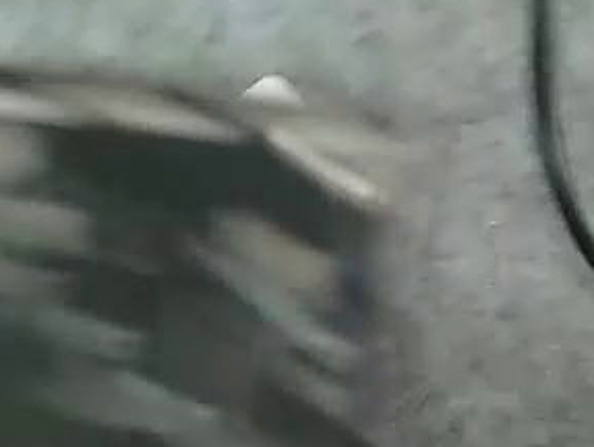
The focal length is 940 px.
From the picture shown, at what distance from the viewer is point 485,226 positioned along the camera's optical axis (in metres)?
0.25

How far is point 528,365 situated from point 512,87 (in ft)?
0.25

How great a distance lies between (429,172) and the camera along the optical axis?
0.25m

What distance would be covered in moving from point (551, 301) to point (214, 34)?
11.1 cm

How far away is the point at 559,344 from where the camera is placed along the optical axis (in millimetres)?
237

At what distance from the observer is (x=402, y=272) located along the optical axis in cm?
23.7

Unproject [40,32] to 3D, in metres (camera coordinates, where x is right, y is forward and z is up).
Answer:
(-0.065, 0.241, 0.048)

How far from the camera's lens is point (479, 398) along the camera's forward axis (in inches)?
9.12

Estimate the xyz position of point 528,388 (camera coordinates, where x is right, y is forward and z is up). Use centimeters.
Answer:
(5.8, 23.3, -4.1)

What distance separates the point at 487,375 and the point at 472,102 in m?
0.07

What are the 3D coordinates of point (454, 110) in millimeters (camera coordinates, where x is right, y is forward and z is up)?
(42, 252, 30)

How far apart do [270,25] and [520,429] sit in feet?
0.40

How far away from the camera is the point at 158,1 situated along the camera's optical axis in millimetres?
247

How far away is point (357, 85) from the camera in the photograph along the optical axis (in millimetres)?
248

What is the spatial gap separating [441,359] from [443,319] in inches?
0.40

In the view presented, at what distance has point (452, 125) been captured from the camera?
0.25 m

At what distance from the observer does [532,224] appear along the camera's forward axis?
0.810 feet
